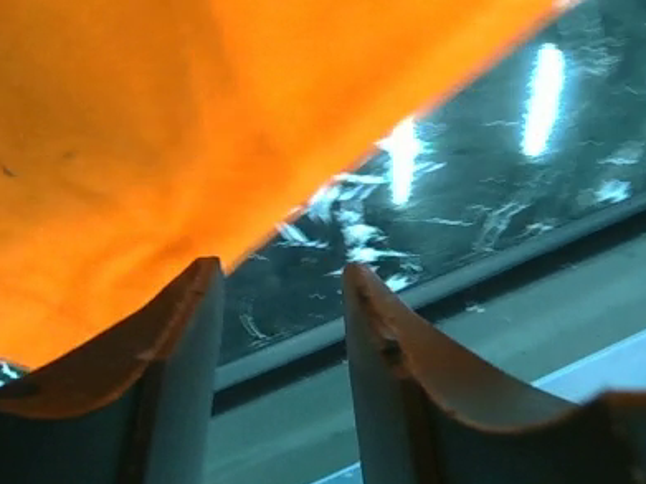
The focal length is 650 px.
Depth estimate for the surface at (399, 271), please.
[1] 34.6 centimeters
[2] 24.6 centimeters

2

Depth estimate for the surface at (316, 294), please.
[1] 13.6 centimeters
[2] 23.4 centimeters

2

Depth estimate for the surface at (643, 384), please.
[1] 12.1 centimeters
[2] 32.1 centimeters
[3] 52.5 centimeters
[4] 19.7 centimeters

3

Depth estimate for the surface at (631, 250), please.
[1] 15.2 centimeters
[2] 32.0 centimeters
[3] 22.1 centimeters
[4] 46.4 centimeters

2

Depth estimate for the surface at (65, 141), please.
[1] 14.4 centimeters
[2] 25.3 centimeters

1

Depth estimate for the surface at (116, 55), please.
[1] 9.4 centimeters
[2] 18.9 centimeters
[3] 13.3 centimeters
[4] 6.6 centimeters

3

